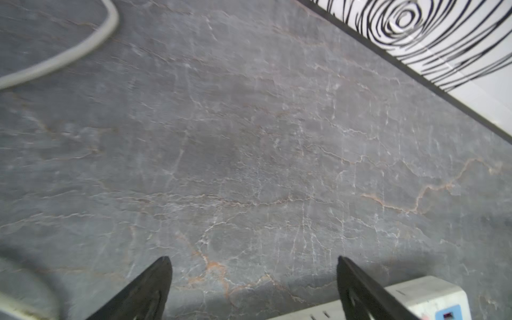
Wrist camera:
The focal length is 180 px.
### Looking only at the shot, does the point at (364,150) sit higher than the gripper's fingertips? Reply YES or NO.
YES

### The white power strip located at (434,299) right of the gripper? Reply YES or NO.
YES

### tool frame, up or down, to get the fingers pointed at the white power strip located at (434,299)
down

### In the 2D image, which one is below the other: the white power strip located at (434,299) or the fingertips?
the white power strip located at (434,299)

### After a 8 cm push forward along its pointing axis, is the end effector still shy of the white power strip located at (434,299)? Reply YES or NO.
NO

